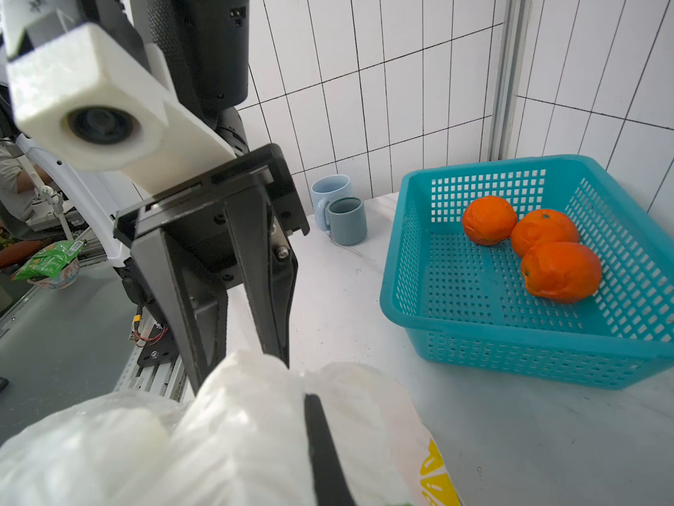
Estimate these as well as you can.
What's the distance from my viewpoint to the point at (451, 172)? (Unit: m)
Around 0.530 m.
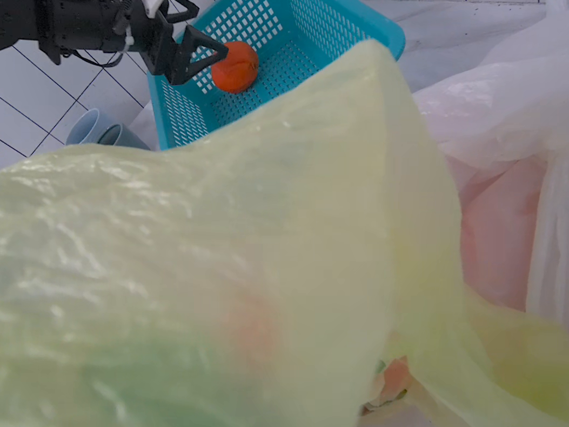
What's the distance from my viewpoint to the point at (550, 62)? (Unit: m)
Around 0.211 m.
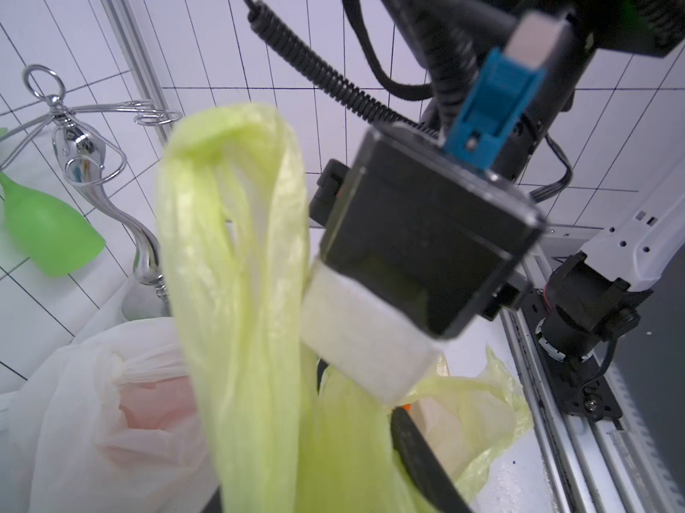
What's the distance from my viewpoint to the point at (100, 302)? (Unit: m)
Around 0.512 m.
